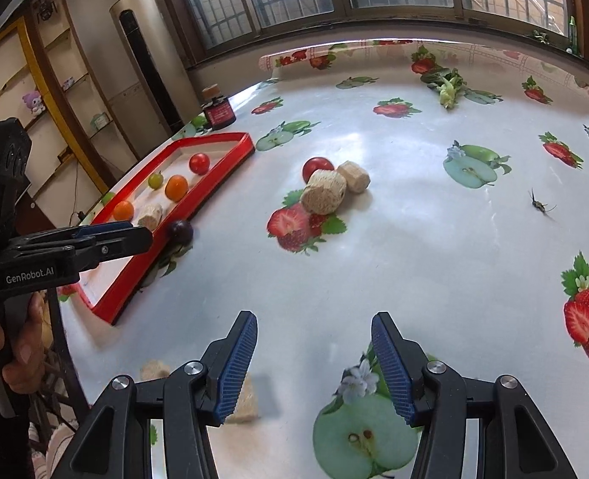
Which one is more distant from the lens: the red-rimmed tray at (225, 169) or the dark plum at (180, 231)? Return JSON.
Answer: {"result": "red-rimmed tray"}
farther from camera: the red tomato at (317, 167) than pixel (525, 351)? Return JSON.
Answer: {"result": true}
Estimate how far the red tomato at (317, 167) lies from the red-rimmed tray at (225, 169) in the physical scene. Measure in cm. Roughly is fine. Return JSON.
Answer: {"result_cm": 13}
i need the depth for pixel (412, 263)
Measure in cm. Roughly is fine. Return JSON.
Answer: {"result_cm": 18}
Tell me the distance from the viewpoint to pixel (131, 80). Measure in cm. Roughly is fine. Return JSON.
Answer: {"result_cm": 157}
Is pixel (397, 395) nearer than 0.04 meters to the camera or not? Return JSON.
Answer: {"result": false}
